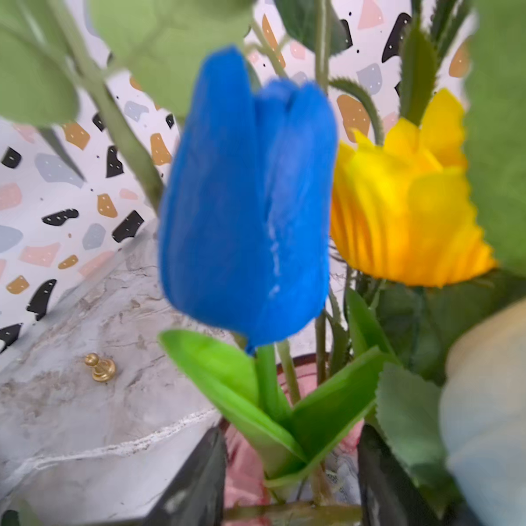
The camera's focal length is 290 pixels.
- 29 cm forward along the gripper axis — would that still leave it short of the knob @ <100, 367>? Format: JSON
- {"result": false}
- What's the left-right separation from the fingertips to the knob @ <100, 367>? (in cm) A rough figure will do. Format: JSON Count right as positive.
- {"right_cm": -22}
